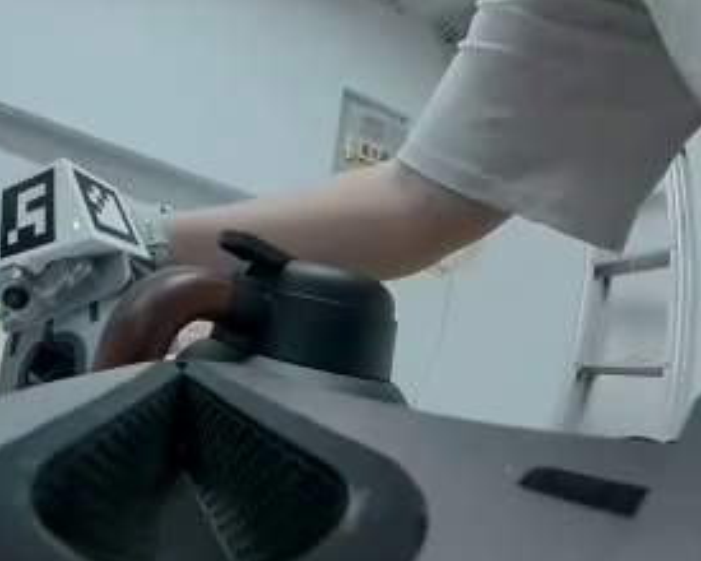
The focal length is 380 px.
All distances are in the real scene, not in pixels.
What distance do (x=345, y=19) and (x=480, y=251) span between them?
1531mm

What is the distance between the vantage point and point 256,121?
1.69m

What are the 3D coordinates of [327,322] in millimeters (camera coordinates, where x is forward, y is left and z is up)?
(184, 10, -19)

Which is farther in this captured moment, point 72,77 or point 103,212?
point 72,77

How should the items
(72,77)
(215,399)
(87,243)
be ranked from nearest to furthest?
(215,399) < (87,243) < (72,77)

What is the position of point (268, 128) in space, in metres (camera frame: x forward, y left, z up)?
(1.727, 0.353, 0.714)

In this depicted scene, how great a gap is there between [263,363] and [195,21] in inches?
76.33

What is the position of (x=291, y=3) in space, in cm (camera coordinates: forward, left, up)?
(182.3, 21.2, 152.3)

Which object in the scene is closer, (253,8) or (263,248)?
(263,248)

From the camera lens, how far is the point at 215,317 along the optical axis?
0.508 ft

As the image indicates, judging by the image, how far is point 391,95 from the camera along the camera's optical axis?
7.261ft

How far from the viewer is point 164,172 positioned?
4.865ft

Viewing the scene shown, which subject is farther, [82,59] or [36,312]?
[82,59]

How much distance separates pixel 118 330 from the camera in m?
0.13

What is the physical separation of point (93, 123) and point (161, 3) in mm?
746

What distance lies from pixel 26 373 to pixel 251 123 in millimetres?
1711

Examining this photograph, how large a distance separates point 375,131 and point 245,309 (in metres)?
2.14

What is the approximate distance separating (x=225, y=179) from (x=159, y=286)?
62.93 inches

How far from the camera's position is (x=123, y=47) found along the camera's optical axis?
50.33 inches

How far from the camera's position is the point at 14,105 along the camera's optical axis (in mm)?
1016

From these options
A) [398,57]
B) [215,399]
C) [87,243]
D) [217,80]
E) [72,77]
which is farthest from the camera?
[398,57]

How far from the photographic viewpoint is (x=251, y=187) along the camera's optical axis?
1.68 m

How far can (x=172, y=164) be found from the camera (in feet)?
4.76
